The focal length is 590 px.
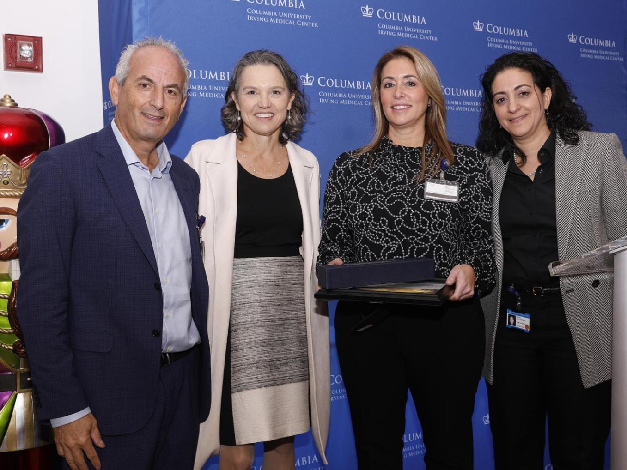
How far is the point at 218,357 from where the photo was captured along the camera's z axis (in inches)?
88.6

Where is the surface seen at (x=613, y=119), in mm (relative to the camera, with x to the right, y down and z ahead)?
(1994, -770, 3835)

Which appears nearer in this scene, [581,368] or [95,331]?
[95,331]

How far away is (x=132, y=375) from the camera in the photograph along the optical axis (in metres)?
1.72

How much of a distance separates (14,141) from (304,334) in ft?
4.29

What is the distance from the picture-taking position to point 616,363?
138 cm

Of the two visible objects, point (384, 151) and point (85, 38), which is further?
point (85, 38)

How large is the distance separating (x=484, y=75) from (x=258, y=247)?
1.28 metres

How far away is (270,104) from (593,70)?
100 inches

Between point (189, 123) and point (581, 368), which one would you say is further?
point (189, 123)

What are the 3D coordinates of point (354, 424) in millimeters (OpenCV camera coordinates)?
(161, 745, 2303)

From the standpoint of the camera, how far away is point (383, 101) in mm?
2407

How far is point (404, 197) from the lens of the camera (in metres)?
2.25

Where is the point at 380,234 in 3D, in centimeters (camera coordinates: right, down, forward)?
(26, 0, 224)

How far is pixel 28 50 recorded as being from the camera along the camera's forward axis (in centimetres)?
279

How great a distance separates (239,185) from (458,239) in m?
0.89

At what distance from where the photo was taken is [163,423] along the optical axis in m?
1.84

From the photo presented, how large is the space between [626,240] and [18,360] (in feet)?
6.48

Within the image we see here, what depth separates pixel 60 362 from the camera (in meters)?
1.61

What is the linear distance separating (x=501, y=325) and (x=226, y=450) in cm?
126

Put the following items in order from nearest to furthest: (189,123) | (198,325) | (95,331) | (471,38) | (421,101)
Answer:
(95,331)
(198,325)
(421,101)
(189,123)
(471,38)

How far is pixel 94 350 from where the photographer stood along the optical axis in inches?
65.3

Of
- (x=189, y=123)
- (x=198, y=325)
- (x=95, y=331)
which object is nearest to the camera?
(x=95, y=331)
